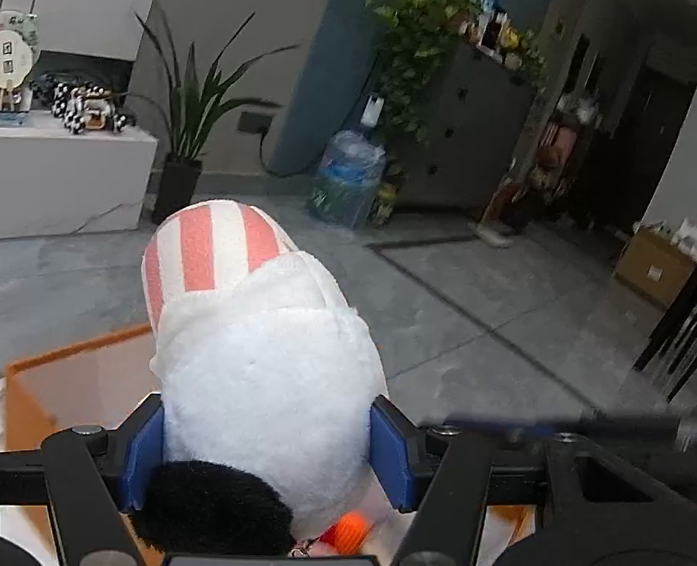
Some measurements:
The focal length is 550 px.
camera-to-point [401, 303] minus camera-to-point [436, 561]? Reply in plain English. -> Relative to the camera, point [401, 303] is deeper than point [436, 561] by 182.8 centimetres.
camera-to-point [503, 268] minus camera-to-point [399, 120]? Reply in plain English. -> Relative to the camera, point [503, 268] is deeper than point [399, 120] by 43.8 centimetres.
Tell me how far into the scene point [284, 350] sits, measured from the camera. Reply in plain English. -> In camera coordinates, point [284, 350] has a depth of 13.0 centimetres.
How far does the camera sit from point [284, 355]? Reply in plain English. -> The distance from the camera to point [284, 355] comes out to 13.0 centimetres.
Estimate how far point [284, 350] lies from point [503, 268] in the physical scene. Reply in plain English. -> Taking depth into account, point [503, 268] and point [284, 350] are 279.7 centimetres apart.
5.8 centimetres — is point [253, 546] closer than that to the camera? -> No
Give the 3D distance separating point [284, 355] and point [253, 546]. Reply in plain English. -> Point [284, 355] and point [253, 546] are 4.7 centimetres apart.
